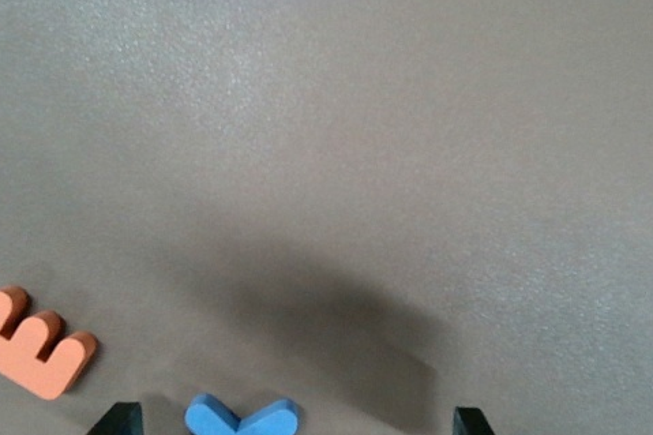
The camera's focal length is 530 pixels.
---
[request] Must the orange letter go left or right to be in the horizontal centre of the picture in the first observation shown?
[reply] Right.
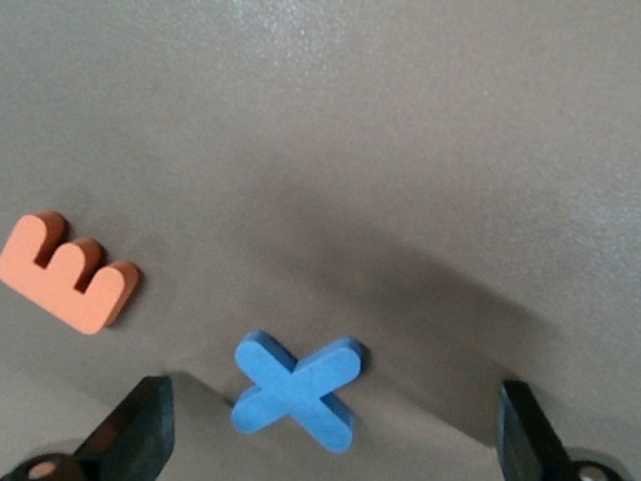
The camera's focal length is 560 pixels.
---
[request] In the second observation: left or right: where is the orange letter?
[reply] Left.
